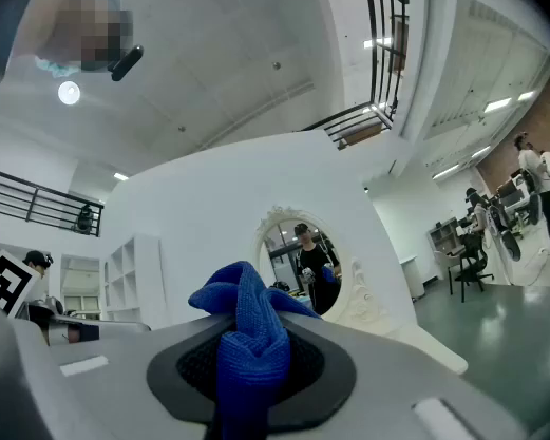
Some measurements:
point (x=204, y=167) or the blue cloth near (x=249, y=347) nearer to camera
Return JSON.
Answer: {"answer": "blue cloth near (x=249, y=347)"}
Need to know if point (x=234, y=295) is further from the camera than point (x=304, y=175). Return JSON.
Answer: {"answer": false}
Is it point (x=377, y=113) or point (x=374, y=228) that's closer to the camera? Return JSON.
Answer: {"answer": "point (x=374, y=228)"}
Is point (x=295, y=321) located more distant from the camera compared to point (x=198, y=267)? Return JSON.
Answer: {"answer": false}
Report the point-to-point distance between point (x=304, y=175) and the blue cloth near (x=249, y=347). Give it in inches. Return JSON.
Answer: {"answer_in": 38.8}
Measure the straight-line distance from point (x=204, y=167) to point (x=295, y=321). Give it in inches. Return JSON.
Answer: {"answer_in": 58.4}
